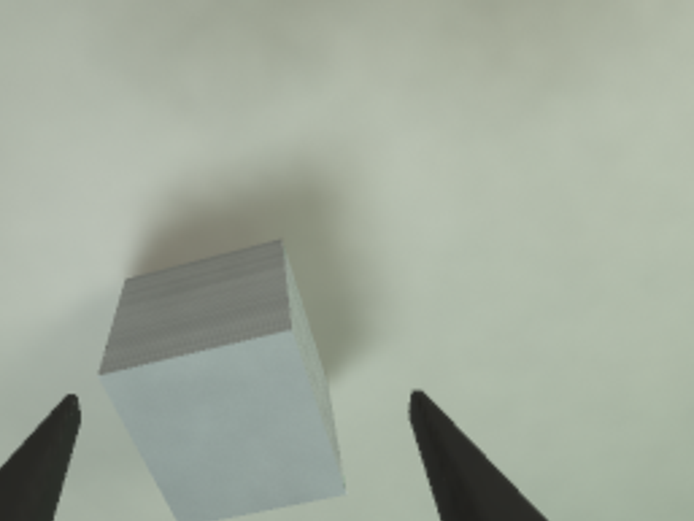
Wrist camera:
Prompt: Which is further off, pixel column 295, row 508 or pixel column 130, row 295? Reply in plain English.
Response: Pixel column 295, row 508 is further.

Prompt: Estimate how far from the lens the block seen at column 222, row 387 is. Reply in plain English.
Response: 0.192 meters.

Prompt: So how far away from us is pixel column 382, row 368 in this picture? Reply in plain English.
Response: Somewhere near 0.266 meters.

Prompt: Find the distance between pixel column 95, row 252 and the camera. Reply in plain English.
Response: Roughly 0.218 meters from the viewpoint.

